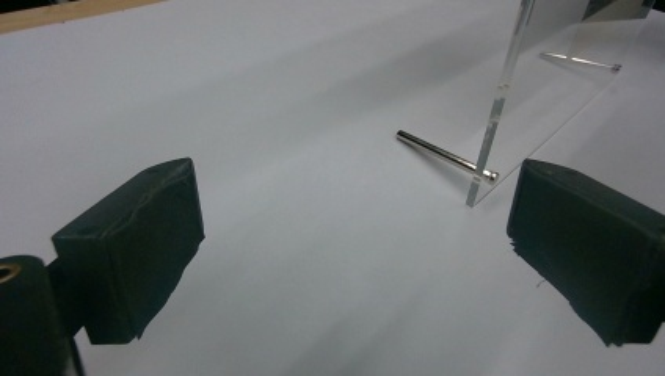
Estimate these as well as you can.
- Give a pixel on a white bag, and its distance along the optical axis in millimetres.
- white bag not visible
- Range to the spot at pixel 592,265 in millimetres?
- about 68mm
